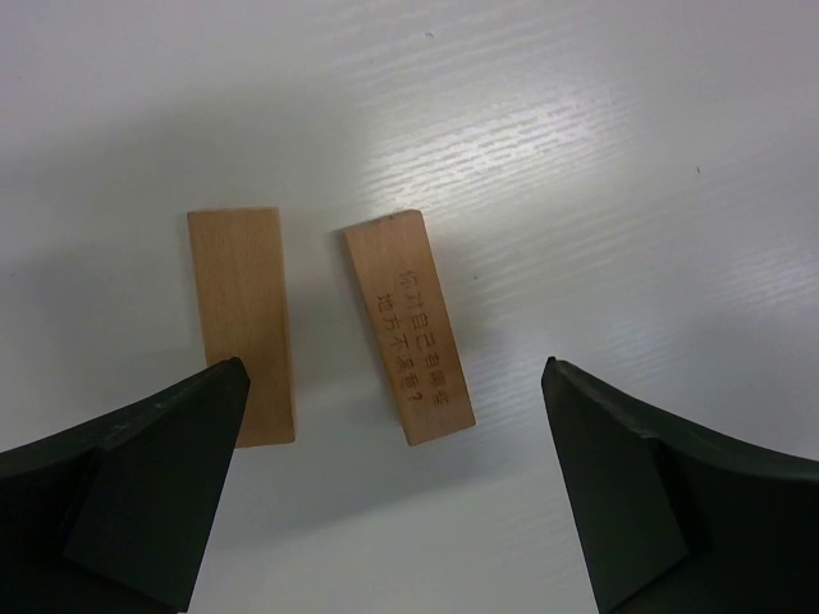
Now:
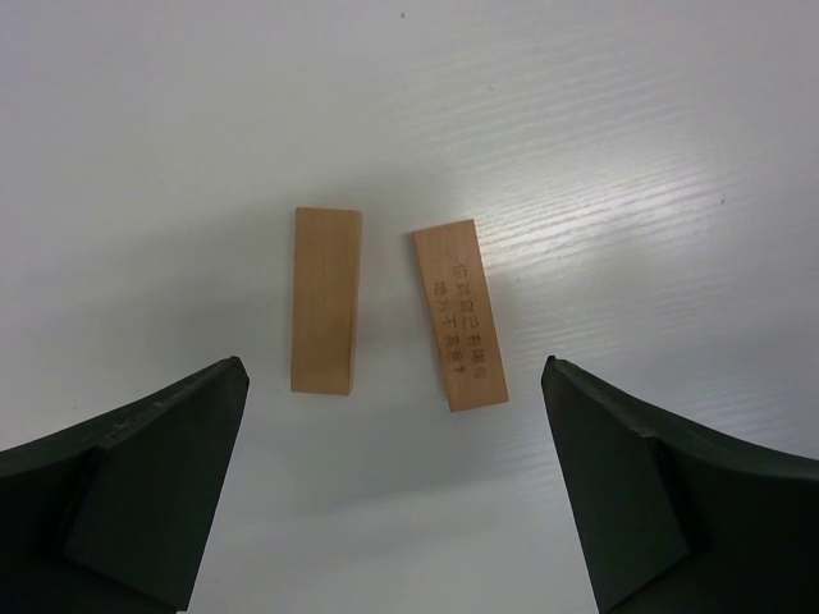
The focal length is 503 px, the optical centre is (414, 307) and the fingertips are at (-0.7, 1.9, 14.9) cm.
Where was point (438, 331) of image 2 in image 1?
[386, 354]
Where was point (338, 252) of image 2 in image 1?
[251, 266]
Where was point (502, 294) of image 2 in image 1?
[458, 297]
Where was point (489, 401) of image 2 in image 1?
[453, 427]
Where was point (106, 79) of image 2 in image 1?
out of view
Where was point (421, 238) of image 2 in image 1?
[356, 240]
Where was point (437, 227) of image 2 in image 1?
[373, 221]
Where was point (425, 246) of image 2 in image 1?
[362, 249]
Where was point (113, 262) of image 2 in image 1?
out of view
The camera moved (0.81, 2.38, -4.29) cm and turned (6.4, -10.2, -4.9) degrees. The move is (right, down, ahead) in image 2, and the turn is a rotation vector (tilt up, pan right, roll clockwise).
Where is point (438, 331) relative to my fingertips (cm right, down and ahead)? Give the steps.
Same point in image 1: (386, 354)
Lens distortion: small
With the camera's turn undone = (386, 354) rotated by (-6.4, 10.2, 4.9) degrees = (470, 413)
Shift in y = 413 - 331 = 82 px
Pixels from centre = 413 - 307 = 106 px
Depth = (focal length · move down - pixels from centre · move ahead) / shift = (503 · 2.38 - 106 · (-4.29)) / 82 = (1197.14 - (-454.74)) / 82 = 1651.88 / 82 = 20.1 cm
Right of the camera = (x - centre x) · depth / focal length = (438 - 414) · 20.1 / 503 = 1.0 cm
Down from the camera = (y - centre y) · depth / focal length = (331 - 307) · 20.1 / 503 = 1.0 cm
Offset = (right, down, depth) - fingertips = (1.0, 1.0, 20.1) - (-0.7, 1.9, 14.9) = (1.7, -0.9, 5.2) cm
Would the fingertips close on that exact spot? no
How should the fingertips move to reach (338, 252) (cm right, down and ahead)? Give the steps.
Same point in image 1: (251, 266)
Lens distortion: small
With the camera's turn undone = (251, 266) rotated by (-6.4, 10.2, 4.9) degrees = (347, 313)
Shift in y = 313 - 252 = 61 px
Pixels from centre = 313 - 307 = 6 px
Depth = (focal length · move down - pixels from centre · move ahead) / shift = (503 · 2.38 - 6 · (-4.29)) / 61 = (1197.14 - (-25.74)) / 61 = 1222.88 / 61 = 20.0 cm
Right of the camera = (x - centre x) · depth / focal length = (338 - 414) · 20.0 / 503 = -3.0 cm
Down from the camera = (y - centre y) · depth / focal length = (252 - 307) · 20.0 / 503 = -2.2 cm
Offset = (right, down, depth) - fingertips = (-3.0, -2.2, 20.0) - (-0.7, 1.9, 14.9) = (-2.3, -4.1, 5.1) cm
Would the fingertips close on that exact spot? no
